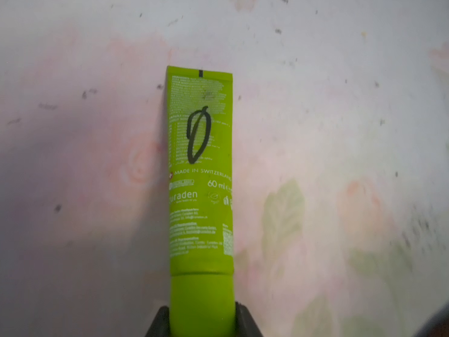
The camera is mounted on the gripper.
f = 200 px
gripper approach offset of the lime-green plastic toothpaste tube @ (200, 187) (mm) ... 25
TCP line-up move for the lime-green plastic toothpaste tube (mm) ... left: 1 / up: 45
